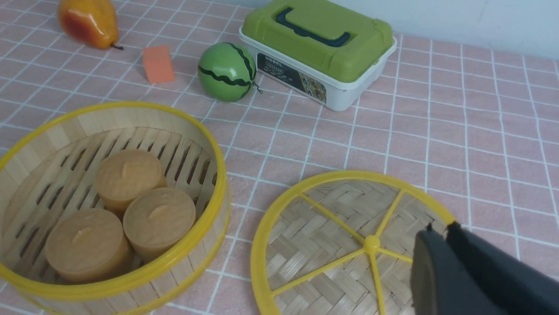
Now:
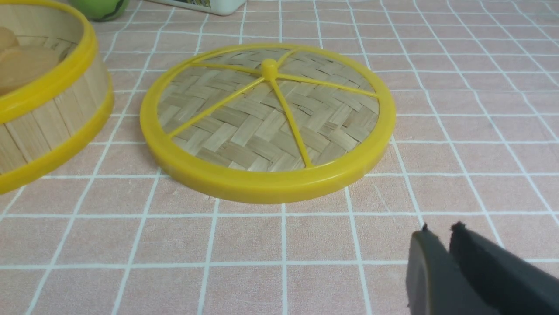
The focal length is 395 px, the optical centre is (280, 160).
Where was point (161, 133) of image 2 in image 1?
[266, 286]
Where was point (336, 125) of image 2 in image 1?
out of view
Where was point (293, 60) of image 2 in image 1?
[395, 218]
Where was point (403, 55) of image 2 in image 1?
[509, 208]
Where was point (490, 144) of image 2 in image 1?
out of view
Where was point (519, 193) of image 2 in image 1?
out of view
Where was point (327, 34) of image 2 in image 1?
[434, 158]
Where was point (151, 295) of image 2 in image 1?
out of view
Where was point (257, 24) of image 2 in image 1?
[367, 131]
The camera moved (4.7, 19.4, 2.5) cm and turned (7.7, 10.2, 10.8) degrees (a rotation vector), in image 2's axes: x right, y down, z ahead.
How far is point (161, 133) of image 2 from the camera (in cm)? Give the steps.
In image 1: (266, 286)
Lens distortion: small
Corrected for the turn = (266, 286) rotated by (-7.7, -10.2, -10.8) degrees = (223, 357)
Shift in y = 357 - 133 = 224 px
Pixels from centre = 357 - 160 = 197 px
Depth = (focal length * move down - pixels from centre * move ahead) / shift = (395 * 19.4 - 197 * 2.5) / 224 = (7663 - 492.5) / 224 = 7170.5 / 224 = 32.0 cm
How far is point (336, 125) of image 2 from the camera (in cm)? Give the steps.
In image 1: out of view, so can't triangulate
Depth ≈ 31.8 cm
